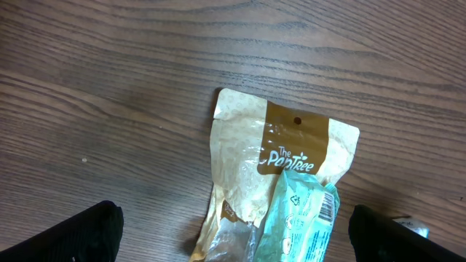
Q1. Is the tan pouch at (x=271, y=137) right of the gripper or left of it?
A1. Right.

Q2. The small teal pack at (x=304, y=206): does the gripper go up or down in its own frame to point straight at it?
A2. Down.

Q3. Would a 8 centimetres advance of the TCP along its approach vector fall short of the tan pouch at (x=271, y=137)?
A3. Yes.

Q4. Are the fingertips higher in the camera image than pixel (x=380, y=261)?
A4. Yes.

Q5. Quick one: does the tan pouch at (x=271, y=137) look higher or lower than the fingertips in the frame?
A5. Higher.

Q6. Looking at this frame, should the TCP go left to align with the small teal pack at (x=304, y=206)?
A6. No.

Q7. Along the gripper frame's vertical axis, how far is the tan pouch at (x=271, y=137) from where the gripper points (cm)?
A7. Down: 2.1 centimetres.

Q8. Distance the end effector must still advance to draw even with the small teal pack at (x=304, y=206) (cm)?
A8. 8.1 centimetres.

